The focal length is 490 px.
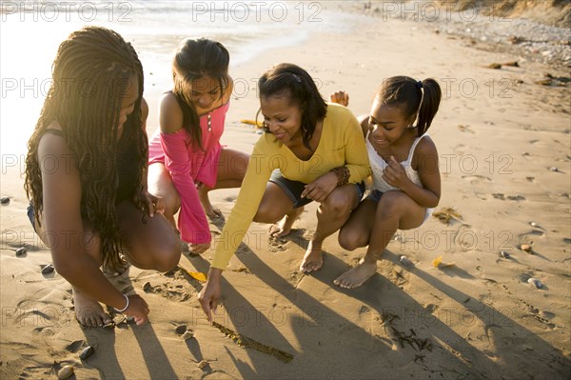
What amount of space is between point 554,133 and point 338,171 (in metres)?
3.54

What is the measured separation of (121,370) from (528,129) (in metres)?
4.81

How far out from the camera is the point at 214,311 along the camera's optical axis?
2521mm

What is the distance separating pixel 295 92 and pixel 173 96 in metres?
0.82

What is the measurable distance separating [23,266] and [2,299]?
27 cm

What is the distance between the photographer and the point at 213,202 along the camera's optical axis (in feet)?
11.8

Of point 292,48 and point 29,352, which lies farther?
point 292,48

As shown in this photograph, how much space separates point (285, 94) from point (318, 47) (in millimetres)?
7068

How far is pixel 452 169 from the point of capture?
4.24m

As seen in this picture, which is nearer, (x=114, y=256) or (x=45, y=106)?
(x=45, y=106)

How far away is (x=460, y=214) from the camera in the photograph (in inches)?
139

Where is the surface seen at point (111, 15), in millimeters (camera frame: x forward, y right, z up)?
(10102, -3613, 3623)

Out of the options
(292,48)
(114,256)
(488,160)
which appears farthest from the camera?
(292,48)

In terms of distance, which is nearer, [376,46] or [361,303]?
[361,303]

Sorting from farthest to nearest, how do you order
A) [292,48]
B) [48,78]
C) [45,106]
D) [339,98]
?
[292,48] > [48,78] > [339,98] > [45,106]

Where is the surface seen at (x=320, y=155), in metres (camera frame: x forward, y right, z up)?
(2.78, 0.20, 0.20)

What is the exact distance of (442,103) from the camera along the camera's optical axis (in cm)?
597

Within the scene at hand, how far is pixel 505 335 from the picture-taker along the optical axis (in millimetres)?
2482

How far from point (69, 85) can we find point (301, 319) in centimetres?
157

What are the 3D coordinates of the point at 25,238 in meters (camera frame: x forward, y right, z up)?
(2.94, -1.58, -0.29)

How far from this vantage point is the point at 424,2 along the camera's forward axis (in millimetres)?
21156

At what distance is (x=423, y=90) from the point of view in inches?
98.7

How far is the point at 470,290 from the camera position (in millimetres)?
2787
